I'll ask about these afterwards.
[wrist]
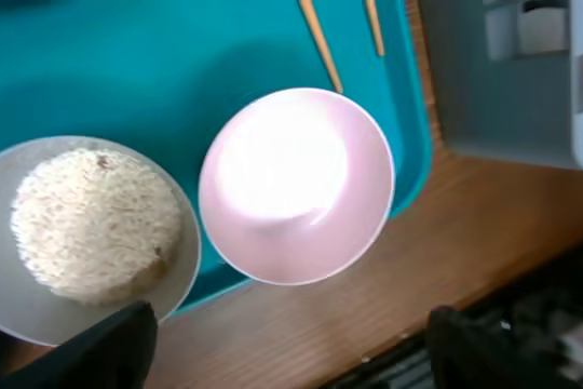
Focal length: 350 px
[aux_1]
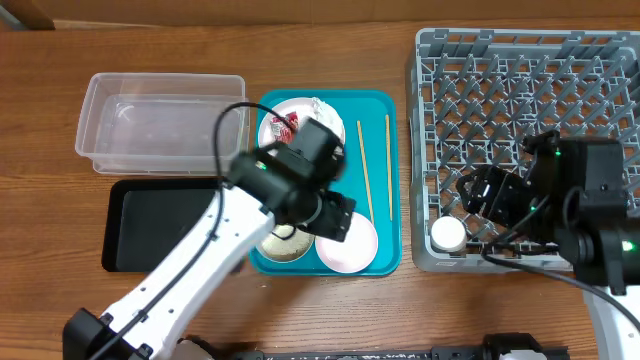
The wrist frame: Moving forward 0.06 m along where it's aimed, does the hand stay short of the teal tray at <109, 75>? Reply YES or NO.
YES

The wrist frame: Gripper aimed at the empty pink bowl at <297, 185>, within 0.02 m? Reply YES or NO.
NO

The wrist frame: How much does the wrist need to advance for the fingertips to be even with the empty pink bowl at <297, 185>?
approx. 0.156 m

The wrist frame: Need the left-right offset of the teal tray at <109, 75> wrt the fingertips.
left: 0.109 m

